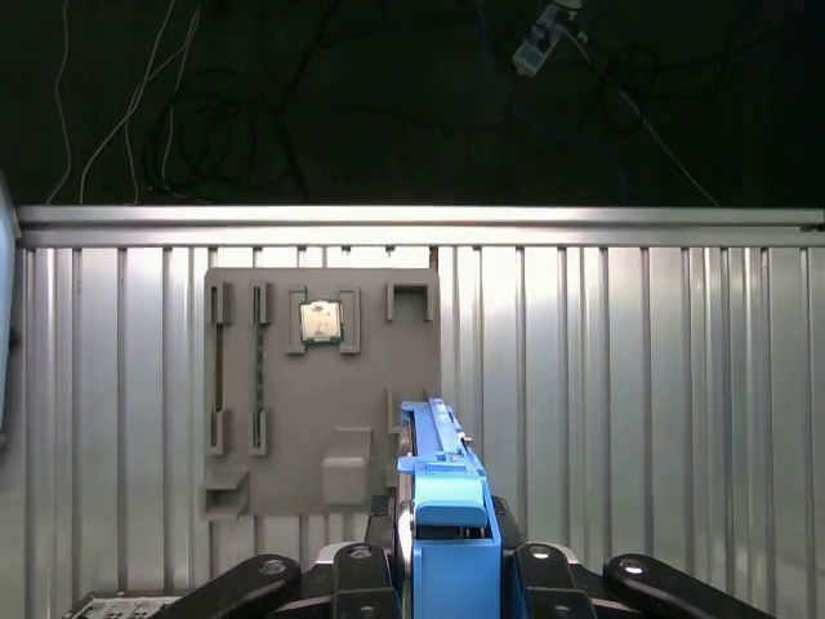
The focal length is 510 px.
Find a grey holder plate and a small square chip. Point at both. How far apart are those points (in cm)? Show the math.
Grey holder plate: at (324, 401), depth ≈ 45.2 cm
Small square chip: at (320, 324), depth ≈ 44.1 cm
Offset in the image plane ≈ 6.9 cm
Depth offset = 45.2 − 44.1 = 1.1 cm
Total distance = √(offset in the image plane² + depth offset²) = √(6.9² + 1.1²) = 7.0 cm
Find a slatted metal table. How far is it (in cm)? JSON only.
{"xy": [645, 388], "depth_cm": 47.7}
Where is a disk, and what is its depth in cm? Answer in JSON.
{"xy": [445, 490], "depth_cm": 13.0}
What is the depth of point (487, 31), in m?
1.328
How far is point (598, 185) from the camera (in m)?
1.347
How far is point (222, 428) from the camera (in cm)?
42.6
